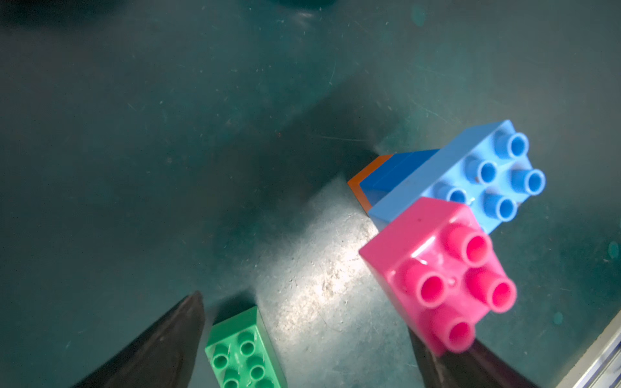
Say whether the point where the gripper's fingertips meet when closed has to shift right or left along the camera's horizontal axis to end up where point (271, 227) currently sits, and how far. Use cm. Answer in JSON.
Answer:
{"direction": "left", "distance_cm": 2.4}

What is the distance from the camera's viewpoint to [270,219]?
144 mm

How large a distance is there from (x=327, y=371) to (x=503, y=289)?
0.14 metres

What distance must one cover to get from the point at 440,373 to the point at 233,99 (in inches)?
6.00

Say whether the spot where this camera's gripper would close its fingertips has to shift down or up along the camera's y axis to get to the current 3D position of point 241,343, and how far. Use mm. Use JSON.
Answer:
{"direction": "down", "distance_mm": 33}

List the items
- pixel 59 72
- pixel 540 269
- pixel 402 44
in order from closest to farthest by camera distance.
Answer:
pixel 59 72
pixel 402 44
pixel 540 269

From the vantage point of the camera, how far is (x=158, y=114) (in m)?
0.13

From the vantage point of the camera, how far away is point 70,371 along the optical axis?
128 millimetres

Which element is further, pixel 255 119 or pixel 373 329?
pixel 373 329

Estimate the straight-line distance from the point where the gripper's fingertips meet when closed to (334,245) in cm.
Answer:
6.3

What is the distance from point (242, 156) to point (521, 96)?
226 millimetres

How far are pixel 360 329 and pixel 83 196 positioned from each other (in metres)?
0.20

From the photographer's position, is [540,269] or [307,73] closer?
[307,73]

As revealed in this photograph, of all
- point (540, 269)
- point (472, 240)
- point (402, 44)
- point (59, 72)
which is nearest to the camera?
point (472, 240)

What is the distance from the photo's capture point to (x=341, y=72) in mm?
146

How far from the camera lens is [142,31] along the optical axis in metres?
0.12

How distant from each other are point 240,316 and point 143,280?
0.06m

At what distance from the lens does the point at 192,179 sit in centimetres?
13.4

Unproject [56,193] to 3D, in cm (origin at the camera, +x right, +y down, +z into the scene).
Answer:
(-14.0, 0.2, 12.1)

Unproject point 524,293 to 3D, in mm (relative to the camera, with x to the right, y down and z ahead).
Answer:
(192, 87, 192)

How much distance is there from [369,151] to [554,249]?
0.20 m

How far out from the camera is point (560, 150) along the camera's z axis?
18.8 centimetres

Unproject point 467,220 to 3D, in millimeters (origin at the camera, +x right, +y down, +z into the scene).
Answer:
(45, 8, 62)

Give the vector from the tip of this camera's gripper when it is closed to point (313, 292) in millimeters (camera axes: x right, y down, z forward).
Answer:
(4, 18, 58)

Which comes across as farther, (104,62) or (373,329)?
(373,329)

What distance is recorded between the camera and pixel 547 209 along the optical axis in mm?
190

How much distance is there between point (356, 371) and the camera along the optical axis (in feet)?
0.54
